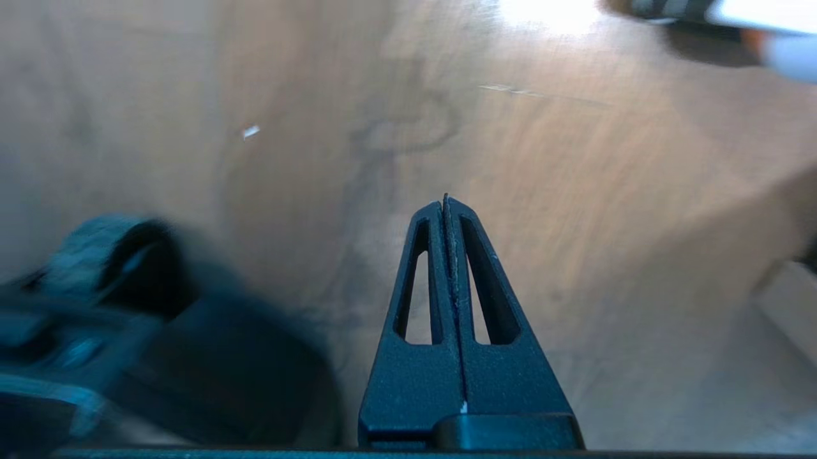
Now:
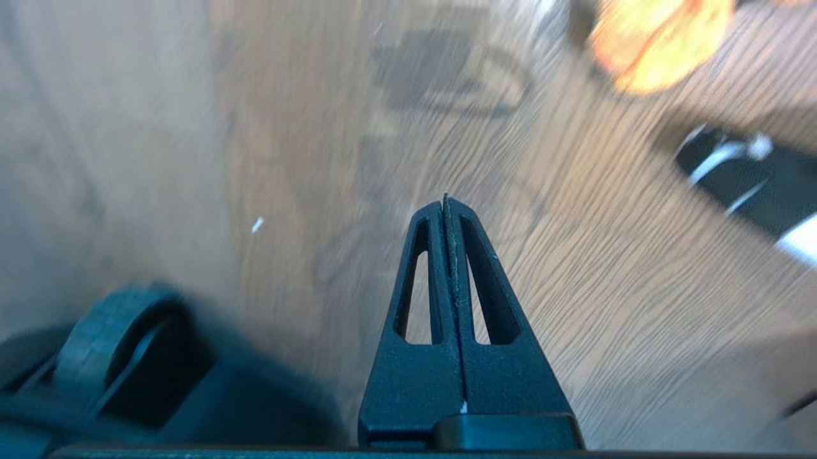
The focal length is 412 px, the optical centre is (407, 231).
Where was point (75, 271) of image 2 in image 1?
[59, 213]
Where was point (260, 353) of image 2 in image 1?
[251, 291]
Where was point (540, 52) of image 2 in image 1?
out of view
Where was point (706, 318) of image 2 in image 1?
[672, 192]
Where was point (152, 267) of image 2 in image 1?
[141, 197]
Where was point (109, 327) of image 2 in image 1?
[100, 237]
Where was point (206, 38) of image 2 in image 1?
out of view
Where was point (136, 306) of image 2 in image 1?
[127, 224]
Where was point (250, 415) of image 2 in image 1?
[244, 335]
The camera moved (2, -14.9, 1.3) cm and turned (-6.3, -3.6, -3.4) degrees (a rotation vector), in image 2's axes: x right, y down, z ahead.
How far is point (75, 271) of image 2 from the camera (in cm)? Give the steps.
Match in image 1: (59, 213)
Lens distortion: small
Without the rotation = (59, 213) rotated by (6.3, 3.6, 3.4) degrees = (100, 150)
Disparity in y = 150 - 271 = -121 px
Pixels from centre = 150 - 231 = -81 px
Depth = (focal length * move down - pixels from centre * move ahead) / disparity = (412 * (-14.9) - (-81) * 1.3) / (-121) = (-6138.8 - (-105.3)) / (-121) = -6033.5 / (-121) = 49.9 cm
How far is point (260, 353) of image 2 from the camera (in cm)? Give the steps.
Match in image 1: (251, 291)
Lens distortion: small
Without the rotation = (251, 291) rotated by (6.3, 3.6, 3.4) degrees = (279, 236)
Disparity in y = 236 - 353 = -117 px
Pixels from centre = 236 - 231 = 5 px
Depth = (focal length * move down - pixels from centre * move ahead) / disparity = (412 * (-14.9) - 5 * 1.3) / (-117) = (-6138.8 - 6.5) / (-117) = -6145.3 / (-117) = 52.5 cm
